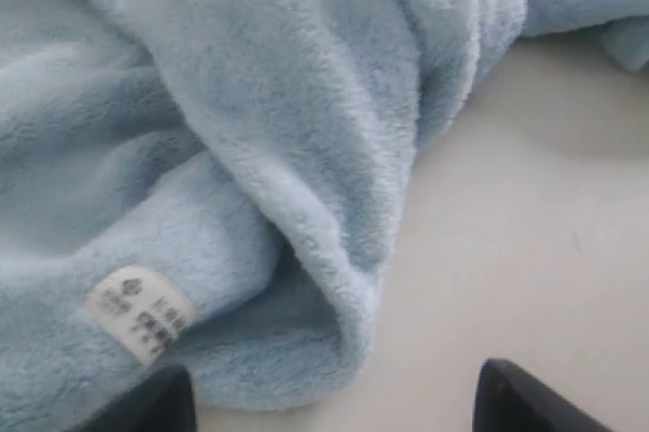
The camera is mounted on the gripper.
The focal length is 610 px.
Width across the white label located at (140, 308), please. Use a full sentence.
Side to side, the width of the white label located at (140, 308) is about 2.6 centimeters.
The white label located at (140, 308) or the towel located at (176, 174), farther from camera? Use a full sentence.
Of the pair the white label located at (140, 308) and the towel located at (176, 174), the one farther out is the towel.
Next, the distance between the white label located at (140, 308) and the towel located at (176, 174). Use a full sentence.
The distance separating the white label located at (140, 308) and the towel located at (176, 174) is roughly 6.0 centimeters.
